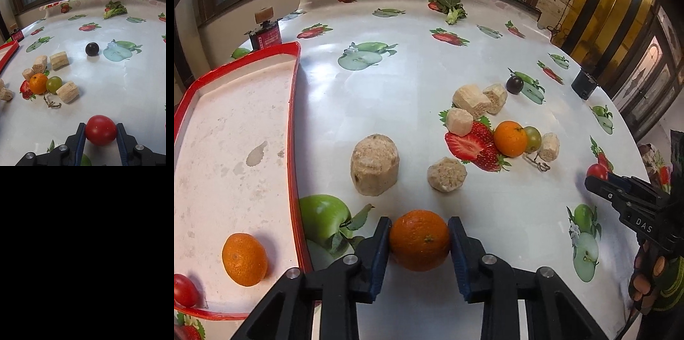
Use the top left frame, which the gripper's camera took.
[request] Looking at the picture, what's the actual width of the red tomato at [101, 129]?
A: 0.032 m B: 0.011 m C: 0.019 m
[reply] A: 0.032 m
[request] How far into the scene is the green grape at [54, 84], counting from the camera?
A: 0.158 m B: 0.080 m C: 0.112 m
[reply] A: 0.158 m
[request] which is deeper the red tomato at [101, 129] or the dried stem at [50, 103]
A: the red tomato B: the dried stem
[reply] B: the dried stem
